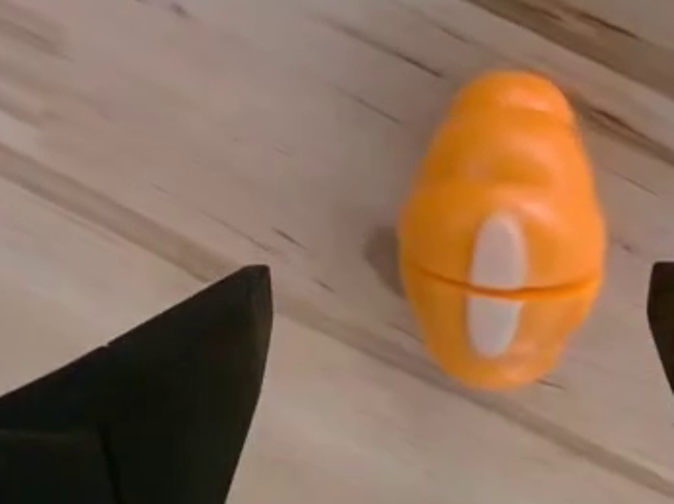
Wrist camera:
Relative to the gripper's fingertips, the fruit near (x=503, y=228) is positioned 0.007 metres to the right, 0.006 metres up and 0.013 metres forward.
